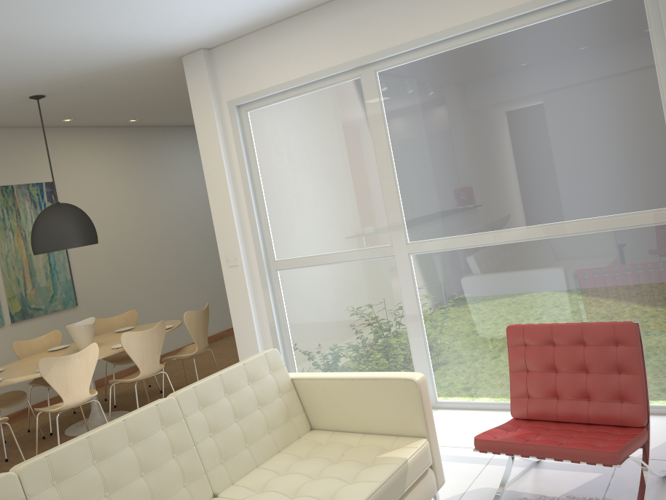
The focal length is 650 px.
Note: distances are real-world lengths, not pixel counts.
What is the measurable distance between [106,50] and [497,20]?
3.02m

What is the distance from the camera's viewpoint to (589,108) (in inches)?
158

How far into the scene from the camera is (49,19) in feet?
13.6

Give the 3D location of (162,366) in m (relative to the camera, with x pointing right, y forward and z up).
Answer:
(-1.57, 6.03, -1.08)

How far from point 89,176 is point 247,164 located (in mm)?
3416

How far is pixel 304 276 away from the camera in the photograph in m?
5.46

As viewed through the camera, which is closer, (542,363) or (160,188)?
(542,363)

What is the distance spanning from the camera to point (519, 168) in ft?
14.2

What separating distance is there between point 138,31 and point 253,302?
2412mm

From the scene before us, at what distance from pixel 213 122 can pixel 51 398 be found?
12.9 feet

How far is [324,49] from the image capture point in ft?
16.1

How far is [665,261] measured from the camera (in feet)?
12.9

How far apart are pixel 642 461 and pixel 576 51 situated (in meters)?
2.42

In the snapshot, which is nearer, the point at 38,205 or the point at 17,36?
the point at 17,36

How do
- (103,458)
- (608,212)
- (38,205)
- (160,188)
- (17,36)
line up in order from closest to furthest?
(103,458) → (608,212) → (17,36) → (38,205) → (160,188)

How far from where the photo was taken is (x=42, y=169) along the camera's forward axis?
24.7ft

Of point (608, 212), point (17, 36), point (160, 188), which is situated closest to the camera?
point (608, 212)

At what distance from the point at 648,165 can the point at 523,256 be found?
981mm

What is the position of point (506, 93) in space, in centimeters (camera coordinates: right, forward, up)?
(117, 428, 105)

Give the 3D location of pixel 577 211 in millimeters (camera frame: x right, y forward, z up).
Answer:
(1581, 4164, 248)

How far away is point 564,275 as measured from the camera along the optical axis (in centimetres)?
428

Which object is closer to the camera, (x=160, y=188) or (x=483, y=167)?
(x=483, y=167)

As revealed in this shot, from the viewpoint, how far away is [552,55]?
4077 millimetres
